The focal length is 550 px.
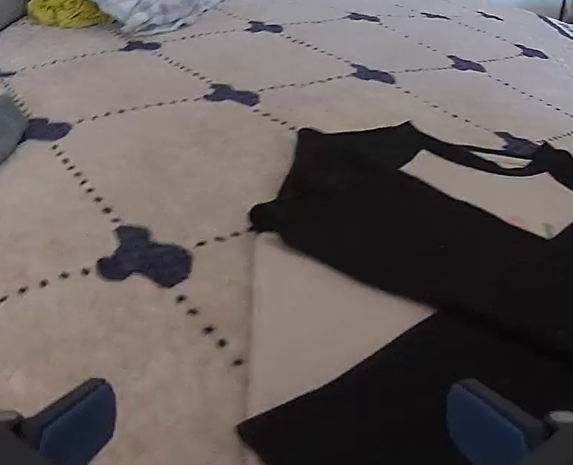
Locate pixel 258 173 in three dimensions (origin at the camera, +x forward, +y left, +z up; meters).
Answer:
(0.436, 0.022, 0.047)

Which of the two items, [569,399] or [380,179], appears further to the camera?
[380,179]

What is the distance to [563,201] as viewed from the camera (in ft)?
1.424

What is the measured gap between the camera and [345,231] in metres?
0.352

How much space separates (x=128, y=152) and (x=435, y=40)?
0.612m

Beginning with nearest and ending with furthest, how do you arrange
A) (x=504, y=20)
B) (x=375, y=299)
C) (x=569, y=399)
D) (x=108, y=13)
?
(x=569, y=399)
(x=375, y=299)
(x=108, y=13)
(x=504, y=20)

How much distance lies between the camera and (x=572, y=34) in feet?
3.644

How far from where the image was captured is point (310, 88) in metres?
0.609

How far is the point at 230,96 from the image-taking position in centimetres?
56.8

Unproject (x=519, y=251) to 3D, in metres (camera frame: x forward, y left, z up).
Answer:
(0.350, -0.158, -0.012)

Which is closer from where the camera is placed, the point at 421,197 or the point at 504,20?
the point at 421,197

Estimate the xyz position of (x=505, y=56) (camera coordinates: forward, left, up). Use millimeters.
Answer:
(838, -366, 297)

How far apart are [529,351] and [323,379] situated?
4.69 inches

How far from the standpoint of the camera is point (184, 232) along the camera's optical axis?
0.364 metres

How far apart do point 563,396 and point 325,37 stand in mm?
649

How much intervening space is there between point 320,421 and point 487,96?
569 mm

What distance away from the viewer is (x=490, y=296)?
308mm

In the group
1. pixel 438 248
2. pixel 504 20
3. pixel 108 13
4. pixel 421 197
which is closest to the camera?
pixel 438 248

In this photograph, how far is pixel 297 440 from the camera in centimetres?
22.2

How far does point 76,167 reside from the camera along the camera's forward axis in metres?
0.417

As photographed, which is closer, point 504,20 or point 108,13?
point 108,13

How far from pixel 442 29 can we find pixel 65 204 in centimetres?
78.2

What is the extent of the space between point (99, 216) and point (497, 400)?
1.013 feet
